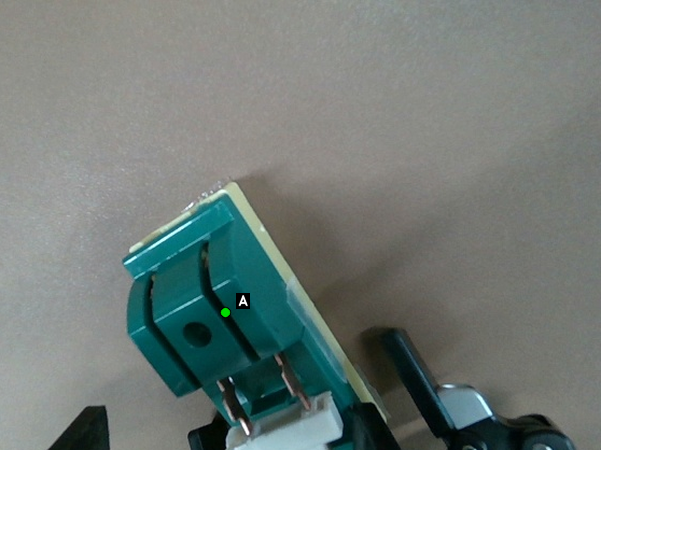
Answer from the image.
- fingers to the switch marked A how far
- 6.4 cm.
